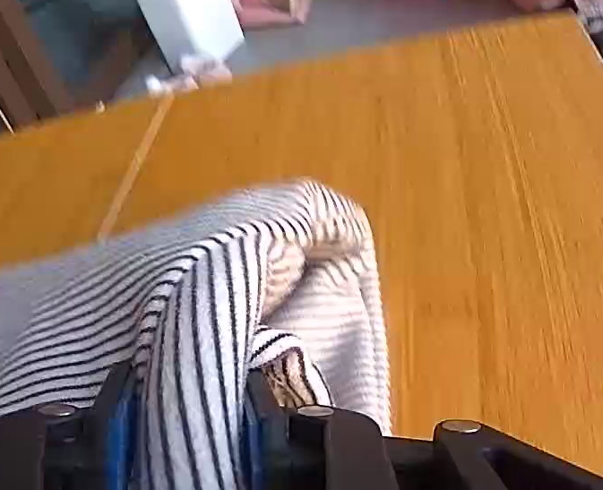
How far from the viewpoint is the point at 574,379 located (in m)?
0.203

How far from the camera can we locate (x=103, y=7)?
1983 mm

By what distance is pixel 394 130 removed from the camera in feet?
1.106

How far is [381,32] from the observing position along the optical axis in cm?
159.3

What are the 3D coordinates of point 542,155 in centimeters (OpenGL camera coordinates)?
(10.9, 3.9, -28.6)

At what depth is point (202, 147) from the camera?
15.17 inches

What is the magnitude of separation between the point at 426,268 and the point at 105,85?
154.5 centimetres

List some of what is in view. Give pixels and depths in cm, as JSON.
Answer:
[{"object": "table", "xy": [489, 190], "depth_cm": 28.1}]

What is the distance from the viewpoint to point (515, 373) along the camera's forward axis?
21.2 cm

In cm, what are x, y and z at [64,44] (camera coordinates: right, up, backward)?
(-62.2, 53.9, -164.9)

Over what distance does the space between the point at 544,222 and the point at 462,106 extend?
9.8 centimetres

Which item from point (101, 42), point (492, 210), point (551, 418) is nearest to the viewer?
point (551, 418)

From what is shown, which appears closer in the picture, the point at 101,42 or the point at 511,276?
the point at 511,276

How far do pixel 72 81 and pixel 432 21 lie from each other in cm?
90.4

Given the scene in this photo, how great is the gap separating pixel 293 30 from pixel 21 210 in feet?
4.767

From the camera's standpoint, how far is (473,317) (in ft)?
0.774

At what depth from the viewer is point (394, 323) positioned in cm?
24.6

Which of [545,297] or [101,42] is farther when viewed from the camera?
[101,42]
